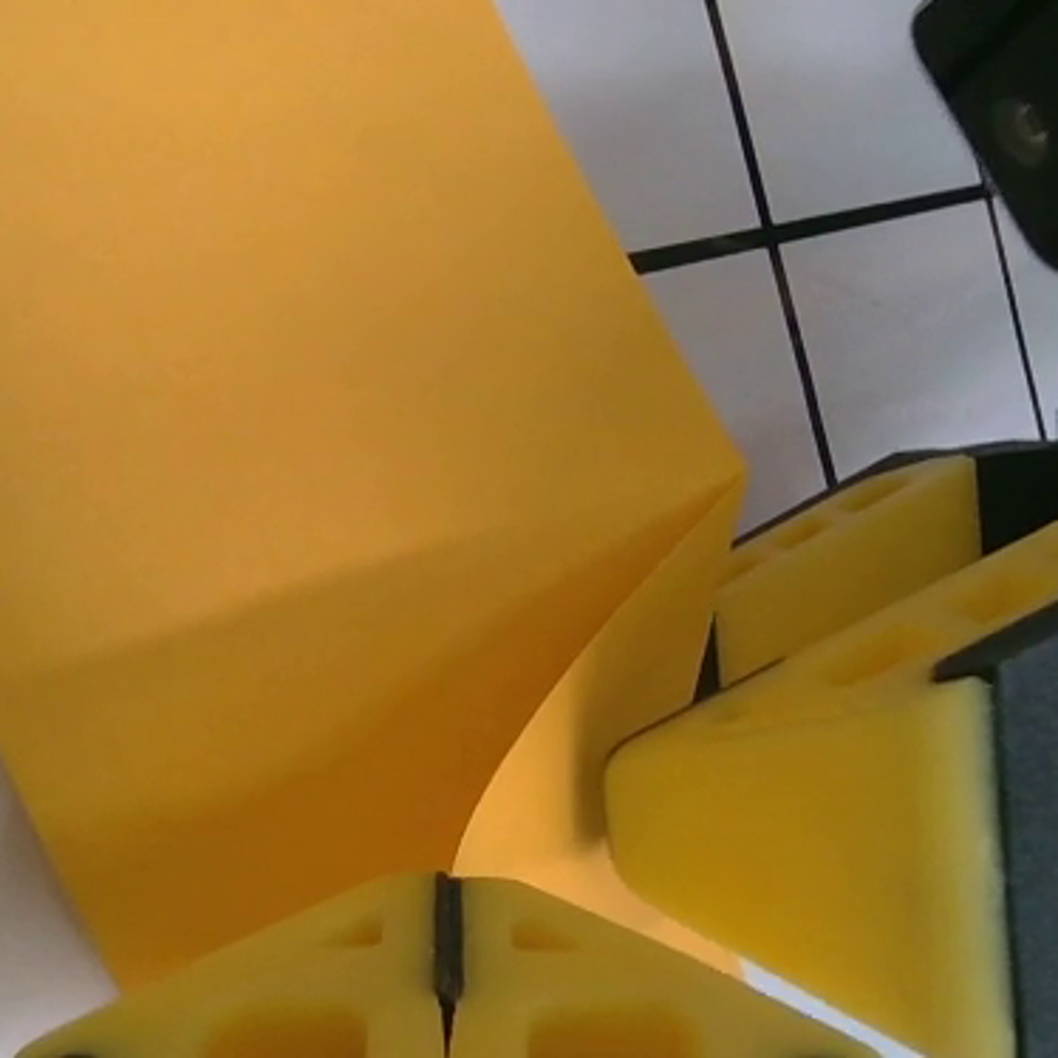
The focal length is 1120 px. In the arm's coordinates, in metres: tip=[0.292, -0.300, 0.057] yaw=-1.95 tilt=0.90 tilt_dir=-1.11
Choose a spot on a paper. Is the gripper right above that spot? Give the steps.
Paper: at (278, 428)
Spot straight below the gripper: (192, 873)
Offset right in the picture ~ 0.009 m
Offset up in the picture ~ 0.053 m
Picture right, in the arm's axes = (cos(yaw), sin(yaw)) = (cos(-1.95), sin(-1.95)) = (-0.370, -0.929)
Picture up, in the arm's axes = (-sin(yaw), cos(yaw)) = (0.929, -0.370)
Move = offset right * picture right + offset up * picture up = 0.009 * (-0.370, -0.929) + 0.053 * (0.929, -0.370) = (0.046, -0.028) m
New position = tip + move = (0.292, -0.300) + (0.046, -0.028) = (0.338, -0.328) m
Distance to move = sqrt(0.046**2 + (-0.028)**2) = 0.054 m
Lined up (within 0.02 m)? 0.054 >= 0.02, so no
